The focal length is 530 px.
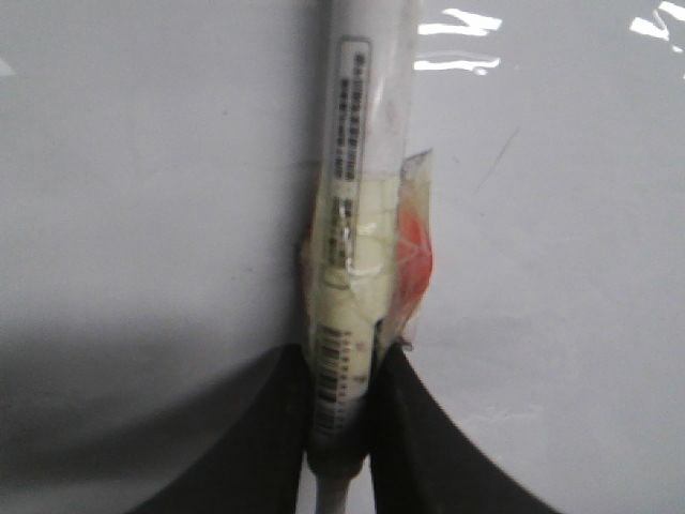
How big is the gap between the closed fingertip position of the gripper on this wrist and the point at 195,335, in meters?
0.04

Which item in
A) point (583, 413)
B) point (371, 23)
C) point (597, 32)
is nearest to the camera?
point (371, 23)

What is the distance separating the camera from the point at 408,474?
2.83 inches

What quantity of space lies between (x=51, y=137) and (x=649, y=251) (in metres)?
0.14

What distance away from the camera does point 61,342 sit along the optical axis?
12.1cm

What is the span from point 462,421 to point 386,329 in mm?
57

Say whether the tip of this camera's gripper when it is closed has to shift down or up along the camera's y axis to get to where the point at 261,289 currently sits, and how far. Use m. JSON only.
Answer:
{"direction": "up", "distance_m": 0.020}

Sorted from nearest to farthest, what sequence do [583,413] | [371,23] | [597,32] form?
1. [371,23]
2. [597,32]
3. [583,413]

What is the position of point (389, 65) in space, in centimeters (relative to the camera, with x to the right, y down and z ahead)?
(0.8, -2.9, 9.1)

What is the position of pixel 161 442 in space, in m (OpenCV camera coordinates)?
(-0.046, 0.052, 0.135)

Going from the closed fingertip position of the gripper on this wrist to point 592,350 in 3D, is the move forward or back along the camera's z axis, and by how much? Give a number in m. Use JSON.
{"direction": "forward", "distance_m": 0.029}

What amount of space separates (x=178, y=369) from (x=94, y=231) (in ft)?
0.13

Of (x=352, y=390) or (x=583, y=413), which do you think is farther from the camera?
(x=583, y=413)

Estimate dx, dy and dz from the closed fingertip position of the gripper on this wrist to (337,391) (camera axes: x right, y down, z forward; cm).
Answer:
(-0.1, -0.2, -1.2)

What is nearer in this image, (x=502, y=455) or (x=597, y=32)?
(x=597, y=32)

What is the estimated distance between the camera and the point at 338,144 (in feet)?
0.31

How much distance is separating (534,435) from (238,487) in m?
0.12

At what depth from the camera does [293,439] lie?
0.08 metres

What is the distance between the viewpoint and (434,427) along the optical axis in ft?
0.27

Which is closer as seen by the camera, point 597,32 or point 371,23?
point 371,23

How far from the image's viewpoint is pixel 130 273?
0.385 feet

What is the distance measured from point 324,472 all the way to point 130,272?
0.197ft

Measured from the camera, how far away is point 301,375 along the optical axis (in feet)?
0.32

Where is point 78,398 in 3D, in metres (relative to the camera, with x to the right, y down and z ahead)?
(-0.063, 0.039, 0.127)

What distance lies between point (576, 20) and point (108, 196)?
0.341ft

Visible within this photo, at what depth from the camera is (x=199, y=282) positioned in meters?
0.12

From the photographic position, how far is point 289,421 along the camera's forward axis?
0.08 m
